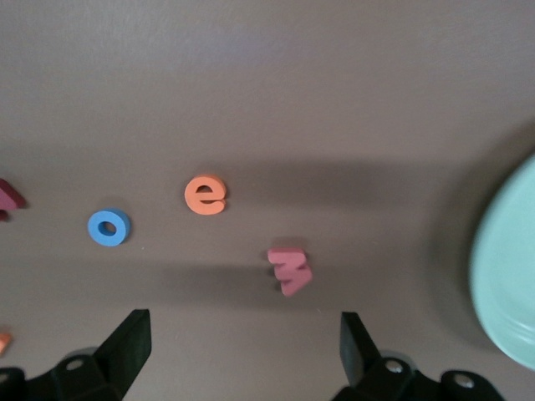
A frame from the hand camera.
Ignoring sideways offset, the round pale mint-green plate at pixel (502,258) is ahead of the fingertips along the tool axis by 6 cm.
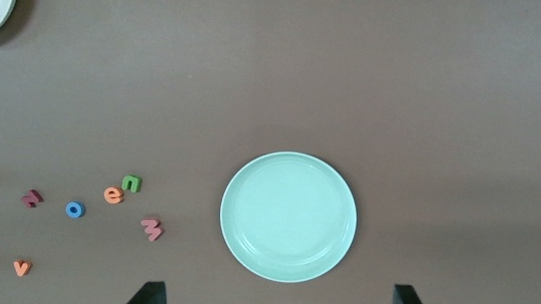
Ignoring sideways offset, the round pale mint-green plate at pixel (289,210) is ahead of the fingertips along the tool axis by 41 cm.
